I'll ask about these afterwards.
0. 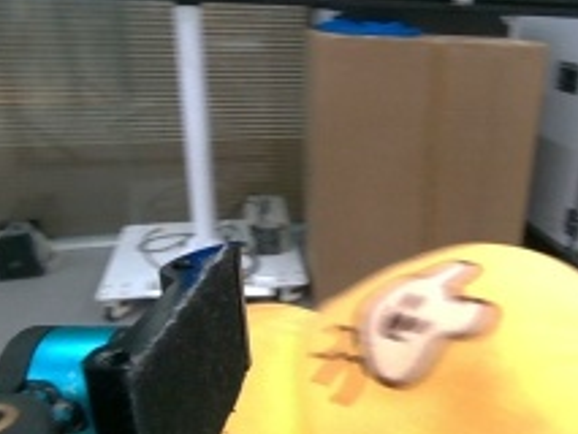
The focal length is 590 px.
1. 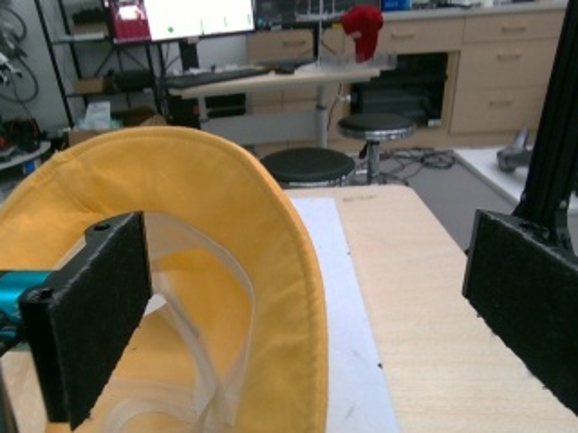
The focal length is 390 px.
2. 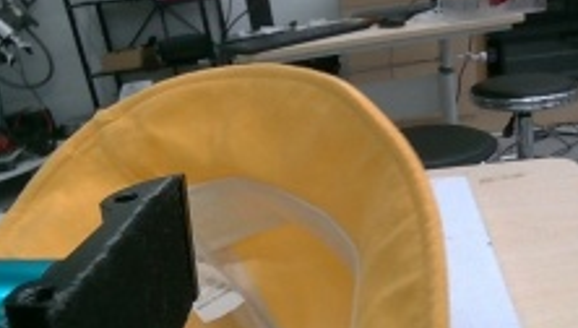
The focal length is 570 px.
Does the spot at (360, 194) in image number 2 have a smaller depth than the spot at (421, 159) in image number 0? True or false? True.
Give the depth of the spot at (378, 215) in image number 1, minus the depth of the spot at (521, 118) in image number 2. -3.9 feet.
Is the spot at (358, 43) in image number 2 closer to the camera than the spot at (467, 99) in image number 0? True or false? True.
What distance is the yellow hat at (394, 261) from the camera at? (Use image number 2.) 0.4 feet.
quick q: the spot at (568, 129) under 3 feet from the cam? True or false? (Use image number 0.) False.
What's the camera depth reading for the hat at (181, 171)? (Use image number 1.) 0.6 feet.
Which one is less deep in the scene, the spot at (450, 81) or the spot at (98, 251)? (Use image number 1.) The spot at (98, 251).
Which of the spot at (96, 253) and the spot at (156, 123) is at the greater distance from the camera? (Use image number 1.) The spot at (156, 123).
